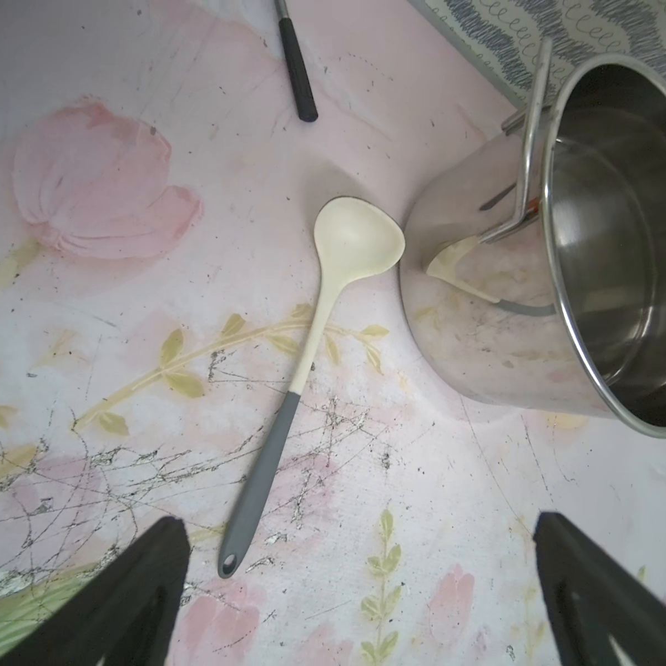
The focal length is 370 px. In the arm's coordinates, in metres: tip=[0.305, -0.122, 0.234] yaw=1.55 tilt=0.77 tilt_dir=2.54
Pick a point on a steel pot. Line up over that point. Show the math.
Steel pot: at (531, 267)
Spot straight below the gripper: (226, 438)
Error right in the picture ≈ 0.150 m
Error up in the picture ≈ 0.102 m
Picture right, in the arm's axes = (cos(yaw), sin(yaw)) = (cos(1.55), sin(1.55)) = (0.021, 1.000)
Picture up, in the arm's axes = (-sin(yaw), cos(yaw)) = (-1.000, 0.021)
Move = error right × picture right + error up × picture up = 0.150 × (0.021, 1.000) + 0.102 × (-1.000, 0.021) = (-0.099, 0.152) m
New position = tip + move = (0.305, -0.122) + (-0.099, 0.152) = (0.206, 0.030) m
Distance to move = √((-0.099)² + 0.152²) = 0.181 m
Lined up before the move (within 0.02 m)? 0.181 ≥ 0.02, so no
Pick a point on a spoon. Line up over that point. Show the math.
Spoon: at (358, 234)
Spot straight below the gripper: (226, 438)
Error right in the picture ≈ 0.098 m
Error up in the picture ≈ 0.159 m
Picture right, in the arm's axes = (cos(yaw), sin(yaw)) = (cos(1.55), sin(1.55)) = (0.021, 1.000)
Picture up, in the arm's axes = (-sin(yaw), cos(yaw)) = (-1.000, 0.021)
Move = error right × picture right + error up × picture up = 0.098 × (0.021, 1.000) + 0.159 × (-1.000, 0.021) = (-0.157, 0.101) m
New position = tip + move = (0.305, -0.122) + (-0.157, 0.101) = (0.148, -0.021) m
Distance to move = √((-0.157)² + 0.101²) = 0.187 m
Lined up before the move (within 0.02 m)? 0.187 ≥ 0.02, so no
